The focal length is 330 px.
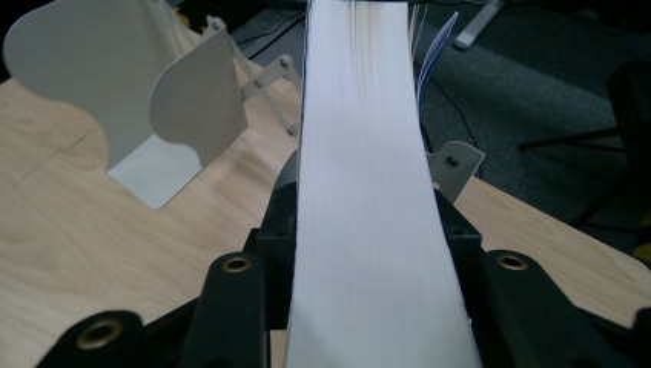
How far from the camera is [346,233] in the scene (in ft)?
0.241

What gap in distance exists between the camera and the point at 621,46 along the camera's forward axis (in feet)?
5.112

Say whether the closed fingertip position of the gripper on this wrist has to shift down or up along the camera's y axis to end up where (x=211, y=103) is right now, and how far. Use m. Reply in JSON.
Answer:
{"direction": "up", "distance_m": 0.085}

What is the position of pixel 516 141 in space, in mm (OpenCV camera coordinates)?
(730, -160, 1265)

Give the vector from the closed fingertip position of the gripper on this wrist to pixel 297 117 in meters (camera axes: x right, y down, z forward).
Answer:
(-0.045, -0.094, 0.326)

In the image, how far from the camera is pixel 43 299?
1.044 feet

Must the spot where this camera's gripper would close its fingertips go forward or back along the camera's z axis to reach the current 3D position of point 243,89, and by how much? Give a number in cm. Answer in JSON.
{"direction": "forward", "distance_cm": 23.9}

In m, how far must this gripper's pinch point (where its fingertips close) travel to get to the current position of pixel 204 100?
0.251

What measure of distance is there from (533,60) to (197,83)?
166.2 centimetres

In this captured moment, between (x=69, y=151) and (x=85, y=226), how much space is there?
4.30 inches

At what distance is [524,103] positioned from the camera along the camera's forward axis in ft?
4.473

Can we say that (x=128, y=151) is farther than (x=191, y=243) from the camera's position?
Yes

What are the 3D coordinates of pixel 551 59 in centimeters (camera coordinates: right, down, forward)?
(102.9, -56.6, 150.0)

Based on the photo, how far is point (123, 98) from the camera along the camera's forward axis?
35.8 centimetres

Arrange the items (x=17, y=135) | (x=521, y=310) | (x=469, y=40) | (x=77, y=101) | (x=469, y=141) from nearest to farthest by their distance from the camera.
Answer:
1. (x=521, y=310)
2. (x=77, y=101)
3. (x=17, y=135)
4. (x=469, y=141)
5. (x=469, y=40)

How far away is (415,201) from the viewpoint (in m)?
0.078

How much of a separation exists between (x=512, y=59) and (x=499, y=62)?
0.212ft

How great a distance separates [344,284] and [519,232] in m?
0.373

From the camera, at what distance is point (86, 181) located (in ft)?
1.251

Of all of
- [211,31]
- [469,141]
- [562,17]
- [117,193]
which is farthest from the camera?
[562,17]

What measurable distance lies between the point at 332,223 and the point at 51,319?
36.9cm

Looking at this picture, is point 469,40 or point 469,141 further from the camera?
point 469,40

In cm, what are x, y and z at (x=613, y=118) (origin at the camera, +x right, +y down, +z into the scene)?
(116.5, -26.3, 133.8)

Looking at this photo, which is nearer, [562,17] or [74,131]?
[74,131]

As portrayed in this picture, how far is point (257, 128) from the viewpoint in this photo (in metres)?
0.428

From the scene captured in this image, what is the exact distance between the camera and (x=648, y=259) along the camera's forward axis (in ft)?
3.270

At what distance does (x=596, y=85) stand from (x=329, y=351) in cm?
185.8
